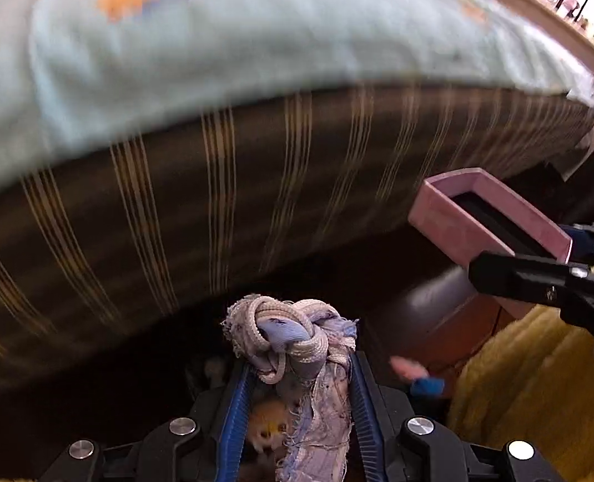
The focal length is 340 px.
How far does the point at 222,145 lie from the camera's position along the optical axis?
0.466 ft

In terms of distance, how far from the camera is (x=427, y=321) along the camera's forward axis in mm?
638

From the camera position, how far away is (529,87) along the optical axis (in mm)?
249

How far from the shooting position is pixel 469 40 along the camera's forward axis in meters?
0.20

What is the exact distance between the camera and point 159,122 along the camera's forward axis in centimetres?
12.1

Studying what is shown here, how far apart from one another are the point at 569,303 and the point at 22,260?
0.22 meters

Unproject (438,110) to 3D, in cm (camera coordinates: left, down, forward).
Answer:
(-9.3, -8.9, 20.3)

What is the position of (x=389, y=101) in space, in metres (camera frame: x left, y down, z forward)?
(-0.051, -0.080, 0.178)

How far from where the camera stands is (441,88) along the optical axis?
19.4cm

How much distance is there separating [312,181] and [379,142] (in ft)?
0.15

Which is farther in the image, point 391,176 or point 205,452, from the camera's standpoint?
point 391,176

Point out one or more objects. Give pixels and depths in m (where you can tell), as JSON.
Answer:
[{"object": "light blue sheet", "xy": [246, 41], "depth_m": 0.127}, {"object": "yellow fluffy rug", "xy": [550, 390], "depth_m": 0.209}, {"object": "box", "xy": [488, 222]}]

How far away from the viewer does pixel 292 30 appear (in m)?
0.14

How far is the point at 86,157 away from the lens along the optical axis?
110mm

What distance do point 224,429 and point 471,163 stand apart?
31.0cm

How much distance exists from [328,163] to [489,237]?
9.6 centimetres

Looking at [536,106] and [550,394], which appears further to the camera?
[536,106]

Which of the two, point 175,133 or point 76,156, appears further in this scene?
point 175,133
